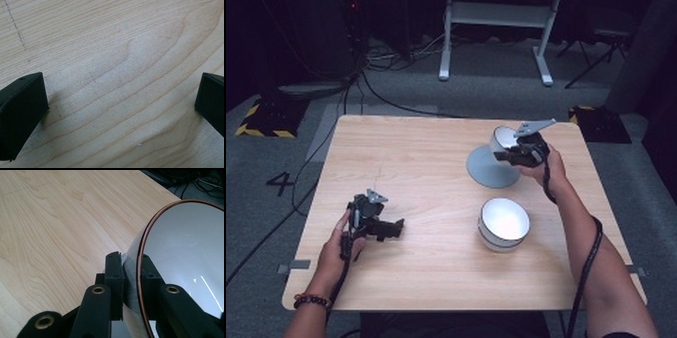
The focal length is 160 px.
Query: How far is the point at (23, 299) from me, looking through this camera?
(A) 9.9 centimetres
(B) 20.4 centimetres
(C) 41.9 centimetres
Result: (B)
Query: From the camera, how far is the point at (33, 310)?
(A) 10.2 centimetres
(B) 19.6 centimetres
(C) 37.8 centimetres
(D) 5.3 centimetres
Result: (B)
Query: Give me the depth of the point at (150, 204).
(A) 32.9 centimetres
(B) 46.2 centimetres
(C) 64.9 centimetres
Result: (A)
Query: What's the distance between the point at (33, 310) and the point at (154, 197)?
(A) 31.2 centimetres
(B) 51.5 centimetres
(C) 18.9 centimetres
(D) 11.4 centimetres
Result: (A)
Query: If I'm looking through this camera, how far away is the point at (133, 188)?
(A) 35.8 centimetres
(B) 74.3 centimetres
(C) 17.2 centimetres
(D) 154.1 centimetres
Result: (A)
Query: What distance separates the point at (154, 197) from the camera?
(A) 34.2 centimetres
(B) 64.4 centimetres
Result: (A)
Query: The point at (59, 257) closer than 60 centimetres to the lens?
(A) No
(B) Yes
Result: (B)
